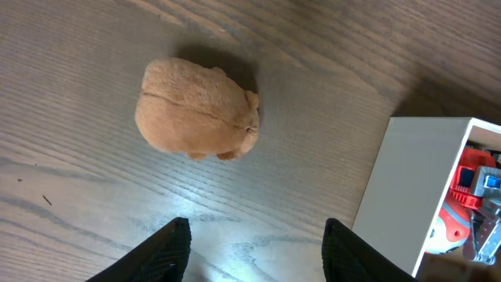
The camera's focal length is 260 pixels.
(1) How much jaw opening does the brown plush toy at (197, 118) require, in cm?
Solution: roughly 10.1cm
